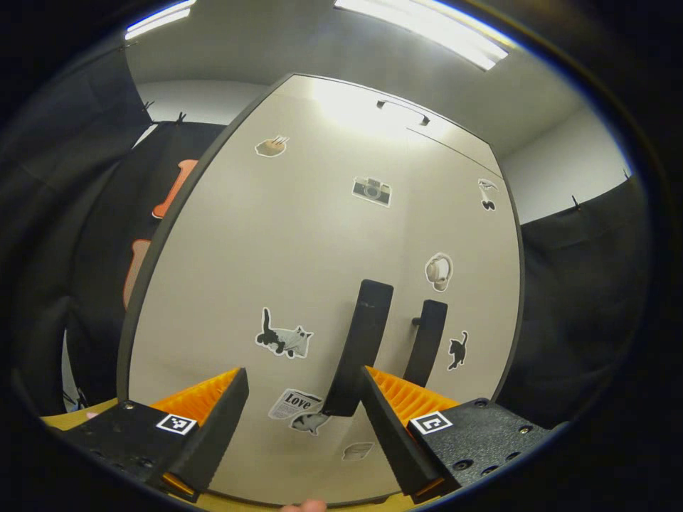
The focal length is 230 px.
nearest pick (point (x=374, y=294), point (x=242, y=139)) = Point (x=374, y=294)
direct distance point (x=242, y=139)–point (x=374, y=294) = 27 cm
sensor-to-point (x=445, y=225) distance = 28 cm
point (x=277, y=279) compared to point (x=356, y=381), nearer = Point (x=356, y=381)
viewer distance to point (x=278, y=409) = 17 cm
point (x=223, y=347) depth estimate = 17 cm
